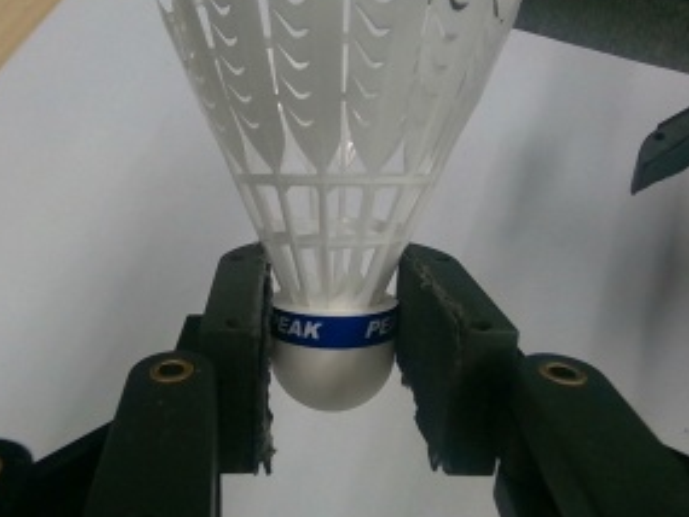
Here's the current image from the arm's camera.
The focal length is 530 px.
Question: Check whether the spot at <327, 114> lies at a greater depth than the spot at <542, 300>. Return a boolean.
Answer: False

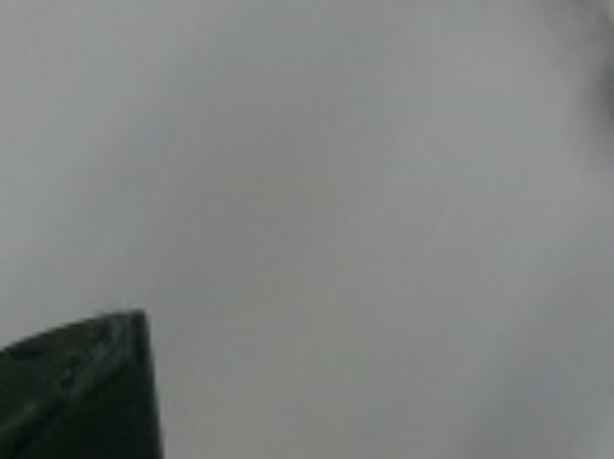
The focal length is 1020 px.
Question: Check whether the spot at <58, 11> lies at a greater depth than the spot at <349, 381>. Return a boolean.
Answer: True

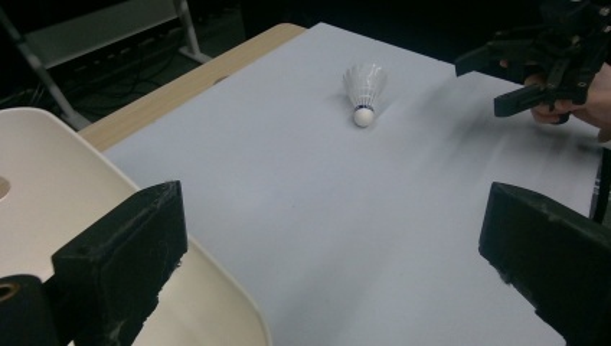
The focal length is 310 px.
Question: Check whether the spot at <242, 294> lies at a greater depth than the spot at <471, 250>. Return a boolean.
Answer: False

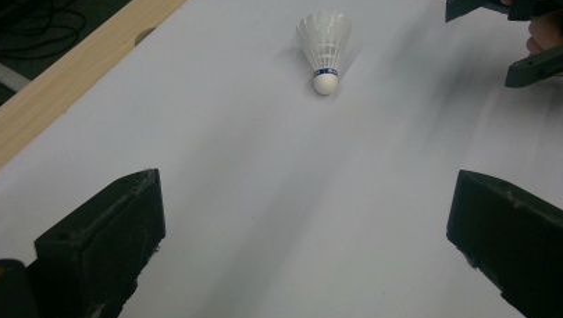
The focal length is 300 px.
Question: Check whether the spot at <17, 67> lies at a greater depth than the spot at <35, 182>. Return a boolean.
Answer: True

